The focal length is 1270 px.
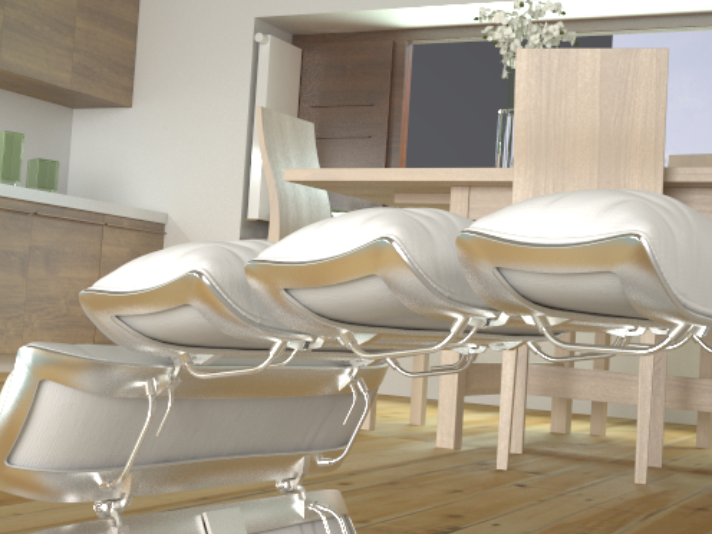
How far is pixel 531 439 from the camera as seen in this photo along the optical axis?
3.98 meters

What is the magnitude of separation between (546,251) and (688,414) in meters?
4.68

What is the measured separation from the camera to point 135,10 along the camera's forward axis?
6.51 metres

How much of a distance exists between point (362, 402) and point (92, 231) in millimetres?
4611

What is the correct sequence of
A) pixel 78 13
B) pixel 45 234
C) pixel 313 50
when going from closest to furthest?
1. pixel 45 234
2. pixel 78 13
3. pixel 313 50

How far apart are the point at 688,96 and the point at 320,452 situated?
4737 mm

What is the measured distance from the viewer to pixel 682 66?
227 inches

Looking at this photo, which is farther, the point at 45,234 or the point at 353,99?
the point at 353,99

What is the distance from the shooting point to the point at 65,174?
21.8ft

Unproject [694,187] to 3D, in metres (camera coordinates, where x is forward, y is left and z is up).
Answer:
(3.24, -0.84, 0.20)

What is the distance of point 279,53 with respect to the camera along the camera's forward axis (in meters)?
6.31

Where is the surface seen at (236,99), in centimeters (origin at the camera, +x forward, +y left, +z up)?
(626, 59, 83)

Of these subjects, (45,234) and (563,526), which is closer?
(563,526)

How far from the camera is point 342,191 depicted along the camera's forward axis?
3.89 metres

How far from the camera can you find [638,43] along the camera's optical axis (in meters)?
5.87

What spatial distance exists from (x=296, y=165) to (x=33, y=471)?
3.34 metres

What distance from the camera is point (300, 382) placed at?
1267 mm

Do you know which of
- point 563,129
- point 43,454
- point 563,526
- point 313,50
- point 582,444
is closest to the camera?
point 43,454

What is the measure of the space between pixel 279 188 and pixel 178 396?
307cm

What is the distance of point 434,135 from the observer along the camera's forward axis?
6.26m

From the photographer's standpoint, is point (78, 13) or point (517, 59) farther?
point (78, 13)

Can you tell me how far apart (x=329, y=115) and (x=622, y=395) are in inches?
120

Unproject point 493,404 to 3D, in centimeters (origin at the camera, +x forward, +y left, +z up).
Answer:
(560, -59, -59)
